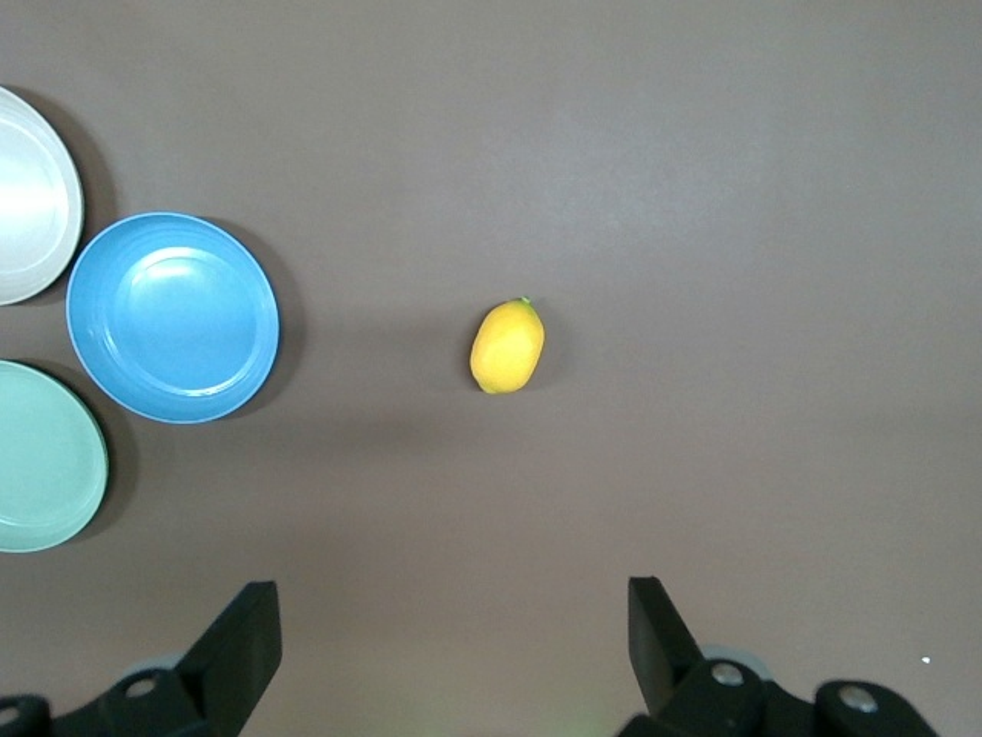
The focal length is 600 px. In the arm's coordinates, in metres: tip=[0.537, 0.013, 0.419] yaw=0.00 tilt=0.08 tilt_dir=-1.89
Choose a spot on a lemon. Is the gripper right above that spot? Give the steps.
Lemon: pixel (507, 352)
Spot straight below the gripper: (488, 359)
Offset right in the image: about 0.016 m
Offset up in the image: about 0.007 m
Image right, in the arm's axes = (cos(yaw), sin(yaw)) = (cos(0.00), sin(0.00)) = (1.000, 0.000)
Image up, in the arm's axes = (-sin(yaw), cos(yaw)) = (0.000, 1.000)
Move = offset right * image right + offset up * image up = 0.016 * (1.000, 0.000) + 0.007 * (0.000, 1.000) = (0.016, 0.007) m
Target = tip + move = (0.537, 0.013) + (0.016, 0.007) = (0.553, 0.020) m
Distance to move = sqrt(0.016^2 + 0.007^2) = 0.017 m
Lined up (within 0.02 m)? 0.017 < 0.02, so yes
